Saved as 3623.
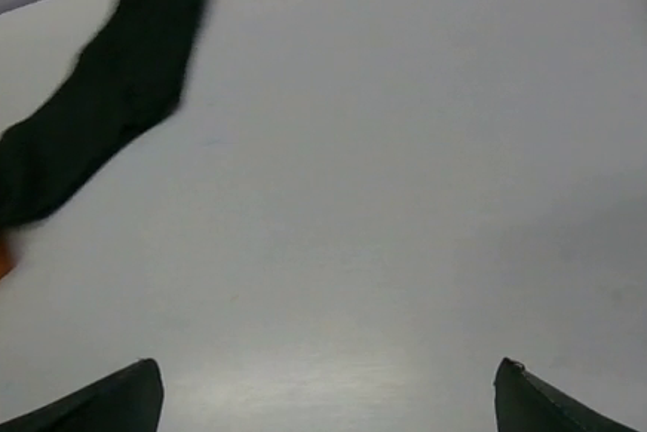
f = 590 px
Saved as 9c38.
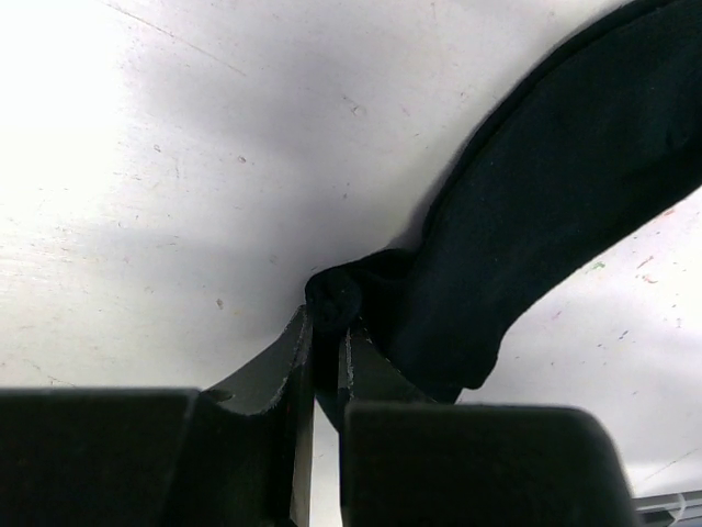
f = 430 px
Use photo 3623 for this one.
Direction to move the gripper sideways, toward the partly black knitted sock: left.
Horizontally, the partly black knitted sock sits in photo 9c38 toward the right.
